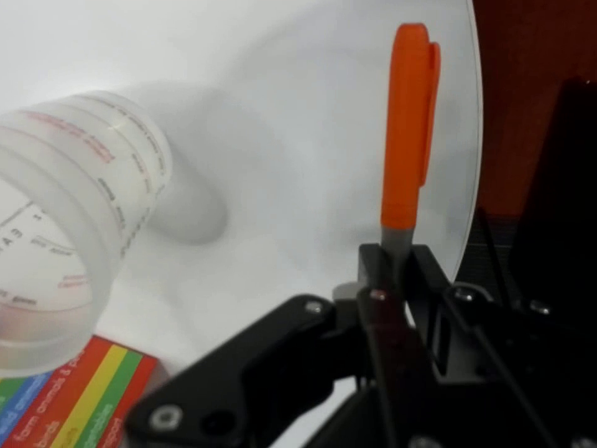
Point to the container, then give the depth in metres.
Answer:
[132,156], 0.194 metres

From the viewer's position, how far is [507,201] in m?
1.076

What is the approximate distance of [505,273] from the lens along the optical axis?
3.717 ft

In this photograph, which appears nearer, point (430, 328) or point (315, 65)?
point (430, 328)

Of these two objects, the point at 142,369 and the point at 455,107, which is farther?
the point at 142,369

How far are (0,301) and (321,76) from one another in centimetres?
17.2

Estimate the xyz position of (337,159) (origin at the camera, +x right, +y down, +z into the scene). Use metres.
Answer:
(0.021, -0.034, 0.243)

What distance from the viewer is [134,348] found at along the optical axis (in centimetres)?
32.2

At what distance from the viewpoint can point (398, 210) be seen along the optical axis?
149 millimetres

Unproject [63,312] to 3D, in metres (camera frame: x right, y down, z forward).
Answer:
(-0.099, 0.037, 0.195)

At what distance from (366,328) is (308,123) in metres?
0.150

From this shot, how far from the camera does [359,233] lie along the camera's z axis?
265 millimetres

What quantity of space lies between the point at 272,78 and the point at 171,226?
0.106 meters

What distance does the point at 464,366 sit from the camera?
11.1 centimetres

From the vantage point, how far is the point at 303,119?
0.765 feet

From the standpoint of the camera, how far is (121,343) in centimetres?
32.0

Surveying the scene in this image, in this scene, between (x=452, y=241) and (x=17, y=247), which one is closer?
(x=17, y=247)

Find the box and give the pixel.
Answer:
(32,411)

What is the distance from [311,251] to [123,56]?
0.469ft
